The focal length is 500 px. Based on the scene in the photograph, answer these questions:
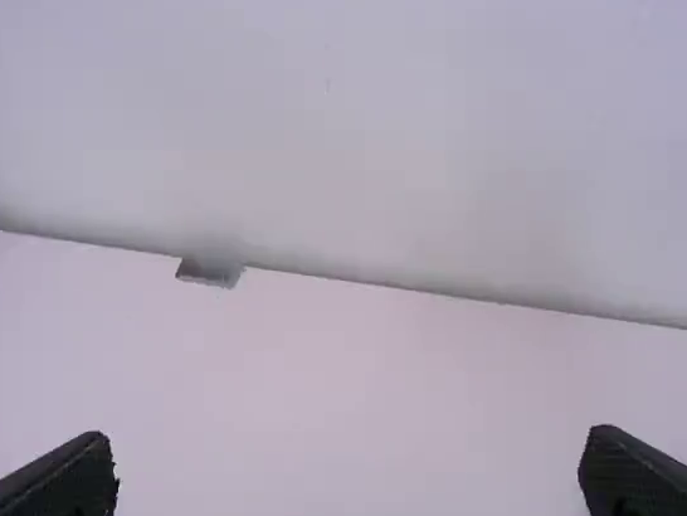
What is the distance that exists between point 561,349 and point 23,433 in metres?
0.479

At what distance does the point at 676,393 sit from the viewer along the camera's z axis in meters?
0.443

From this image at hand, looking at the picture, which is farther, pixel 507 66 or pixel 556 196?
pixel 556 196

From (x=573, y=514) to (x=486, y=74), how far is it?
0.337 meters

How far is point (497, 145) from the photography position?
1.336 feet

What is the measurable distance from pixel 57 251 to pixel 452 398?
1.439 ft

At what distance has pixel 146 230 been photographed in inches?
21.57

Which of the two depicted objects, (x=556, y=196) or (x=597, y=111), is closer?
(x=597, y=111)

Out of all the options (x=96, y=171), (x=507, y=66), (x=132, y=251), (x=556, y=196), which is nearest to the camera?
(x=507, y=66)

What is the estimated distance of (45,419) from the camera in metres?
0.396

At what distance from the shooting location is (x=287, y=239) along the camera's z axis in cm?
52.3

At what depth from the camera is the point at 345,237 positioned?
0.508 meters

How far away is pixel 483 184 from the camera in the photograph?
0.436 metres

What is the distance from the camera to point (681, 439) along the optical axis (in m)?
0.410

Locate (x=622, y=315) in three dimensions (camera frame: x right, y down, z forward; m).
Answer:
(0.297, 0.061, 0.520)

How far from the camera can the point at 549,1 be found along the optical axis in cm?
32.7

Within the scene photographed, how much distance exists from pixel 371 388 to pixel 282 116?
0.812ft

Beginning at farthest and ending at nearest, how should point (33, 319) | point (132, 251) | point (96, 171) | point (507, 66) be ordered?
point (132, 251) → point (96, 171) → point (33, 319) → point (507, 66)

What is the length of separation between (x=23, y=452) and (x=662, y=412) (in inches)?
21.09

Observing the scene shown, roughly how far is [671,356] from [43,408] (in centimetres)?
57.5

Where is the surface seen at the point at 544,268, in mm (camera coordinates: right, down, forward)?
(201, 11, 493)

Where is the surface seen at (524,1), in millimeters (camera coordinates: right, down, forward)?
(120, -169, 330)

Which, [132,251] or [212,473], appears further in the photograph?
[132,251]
